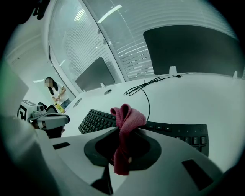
Depth check: is the keys @ (95, 119) in front of the cloth @ (124, 130) from the camera's point of view? Yes or no?

no

In this picture, how far from the camera is point (103, 78)?

about 49.6 cm

What's the depth to point (167, 132)?

about 9.2 cm

Point (160, 100) — depth?

about 18.5 cm

Could you tell me how far apart the cloth @ (124, 130) and the keys @ (95, 119) really are?

about 17.5 cm

